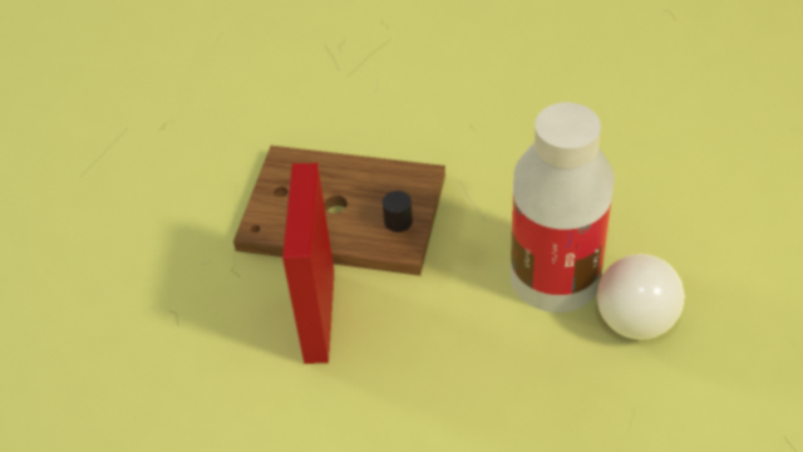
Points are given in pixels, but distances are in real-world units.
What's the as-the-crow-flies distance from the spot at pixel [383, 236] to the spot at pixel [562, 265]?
10.7 centimeters

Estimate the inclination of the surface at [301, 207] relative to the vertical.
90 deg

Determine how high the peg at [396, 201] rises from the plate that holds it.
1.7 centimeters

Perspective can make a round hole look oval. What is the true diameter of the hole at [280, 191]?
0.8 centimeters

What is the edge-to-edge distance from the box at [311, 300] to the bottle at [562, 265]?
9.5 centimeters

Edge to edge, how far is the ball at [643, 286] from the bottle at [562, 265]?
0.4 centimeters

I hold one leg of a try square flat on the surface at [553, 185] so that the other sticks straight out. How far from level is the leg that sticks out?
27 deg

